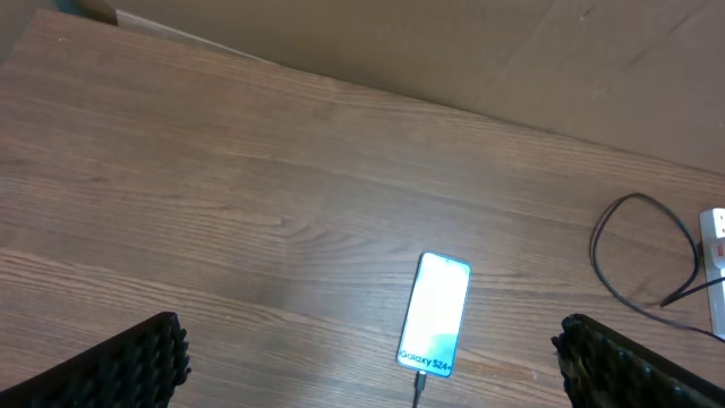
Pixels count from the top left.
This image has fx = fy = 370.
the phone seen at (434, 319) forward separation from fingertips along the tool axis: 31.5 cm.
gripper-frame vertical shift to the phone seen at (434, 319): Down 29.2 cm.
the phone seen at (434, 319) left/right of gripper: Right.
